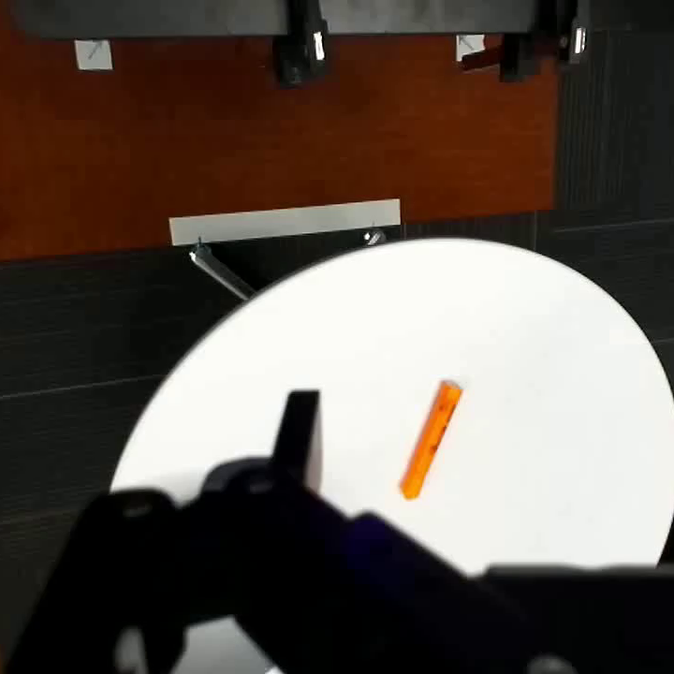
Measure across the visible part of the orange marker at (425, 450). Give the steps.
Real size ≈ 11.4 cm
Opposite edges: (407, 498), (453, 383)
Size in the image = √((453 − 407)² + (498 − 383)²) = 124 px
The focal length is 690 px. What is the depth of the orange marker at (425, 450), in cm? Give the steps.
Distance = focal length × real size ÷ size in the image = 690 × 11.4 ÷ 124 = 63.4 cm
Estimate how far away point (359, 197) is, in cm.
131.1
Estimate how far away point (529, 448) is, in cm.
69.1
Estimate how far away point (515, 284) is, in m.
0.63
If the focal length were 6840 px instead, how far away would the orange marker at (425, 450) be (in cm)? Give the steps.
Distance = focal length × real size ÷ size in the image = 6840 × 11.4 ÷ 124 = 628.8 cm
